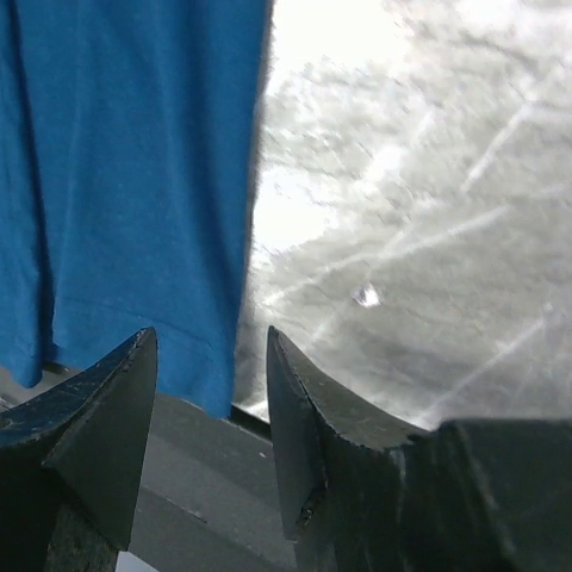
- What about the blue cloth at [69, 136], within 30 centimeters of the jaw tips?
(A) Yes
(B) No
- A
